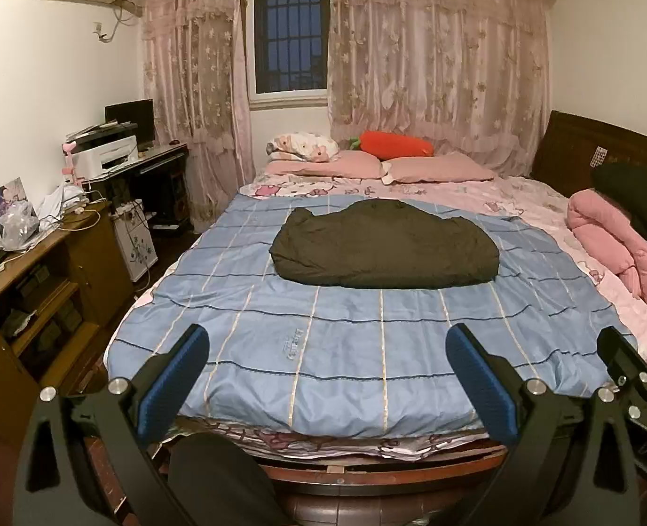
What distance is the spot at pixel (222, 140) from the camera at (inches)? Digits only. 68.6
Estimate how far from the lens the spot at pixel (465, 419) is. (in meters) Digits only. 0.401
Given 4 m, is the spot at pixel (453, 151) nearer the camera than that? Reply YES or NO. YES
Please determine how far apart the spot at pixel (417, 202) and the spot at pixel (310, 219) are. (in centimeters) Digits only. 58.6
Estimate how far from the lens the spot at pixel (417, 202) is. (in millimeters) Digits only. 1173
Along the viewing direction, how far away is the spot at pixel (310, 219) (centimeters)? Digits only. 80.8
